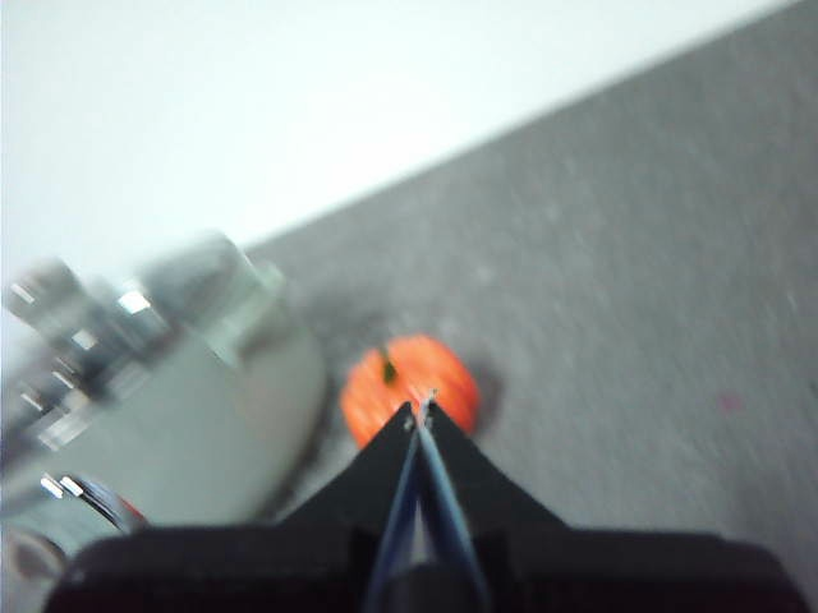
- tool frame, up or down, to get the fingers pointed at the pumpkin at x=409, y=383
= down
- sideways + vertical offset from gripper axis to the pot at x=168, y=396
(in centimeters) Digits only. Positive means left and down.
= [+14, +9]
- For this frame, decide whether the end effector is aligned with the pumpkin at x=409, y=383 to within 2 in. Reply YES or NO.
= NO
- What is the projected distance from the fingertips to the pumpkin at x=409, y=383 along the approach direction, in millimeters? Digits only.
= 179
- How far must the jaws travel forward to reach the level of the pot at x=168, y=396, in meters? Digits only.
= 0.17
